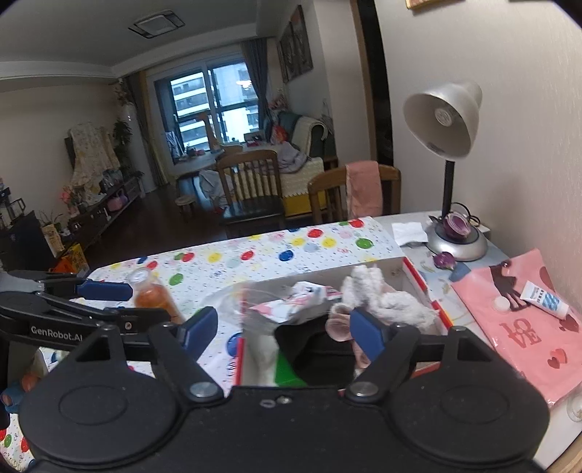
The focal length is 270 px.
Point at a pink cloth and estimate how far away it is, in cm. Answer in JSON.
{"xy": [362, 174], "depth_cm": 114.1}
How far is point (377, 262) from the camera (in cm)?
43.3
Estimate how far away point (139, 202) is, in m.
4.058
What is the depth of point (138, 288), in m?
0.359
